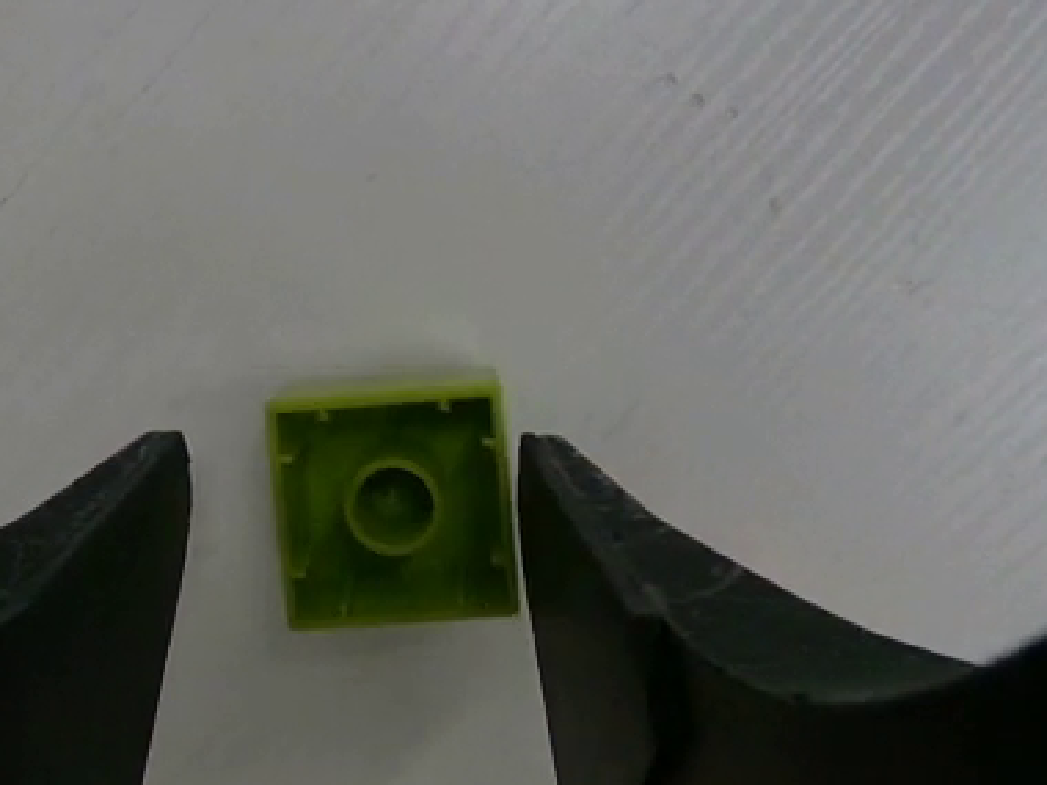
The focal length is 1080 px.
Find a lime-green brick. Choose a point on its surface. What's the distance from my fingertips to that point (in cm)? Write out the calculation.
Where the fingertips would meet: pixel (345, 458), depth ≈ 14.9 cm
Lime-green brick: pixel (389, 469), depth ≈ 15.1 cm
Forward = object depth − fingertip depth = 15.1 − 14.9 = 0.2 cm
Right of the fingertips ≈ 0.6 cm
Down from the fingertips ≈ 0.2 cm
Total distance = √(forward² + right² + down²) = √(0.2² + 0.6² + 0.2²) = 0.7 cm
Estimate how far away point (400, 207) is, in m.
0.162
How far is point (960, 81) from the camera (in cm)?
15.5
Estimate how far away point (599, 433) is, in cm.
16.4
